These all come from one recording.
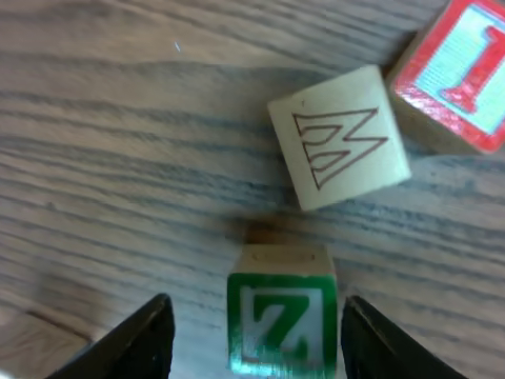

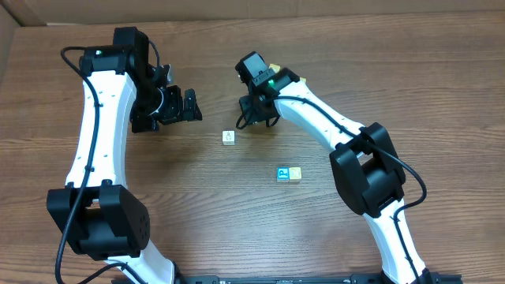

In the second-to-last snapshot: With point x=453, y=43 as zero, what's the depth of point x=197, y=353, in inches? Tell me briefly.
Relative to point x=453, y=43, point x=197, y=353 is further back by 2.0 inches.
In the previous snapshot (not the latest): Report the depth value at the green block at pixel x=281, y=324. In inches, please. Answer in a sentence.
By my estimate, the green block at pixel x=281, y=324 is 3.7 inches from the camera.
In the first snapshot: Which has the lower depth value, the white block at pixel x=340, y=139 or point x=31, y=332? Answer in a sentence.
Between the white block at pixel x=340, y=139 and point x=31, y=332, the one more in the foreground is the white block at pixel x=340, y=139.
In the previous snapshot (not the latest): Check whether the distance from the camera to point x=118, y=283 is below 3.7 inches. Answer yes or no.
no
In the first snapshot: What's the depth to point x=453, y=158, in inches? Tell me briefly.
Point x=453, y=158 is at a depth of 4.4 inches.
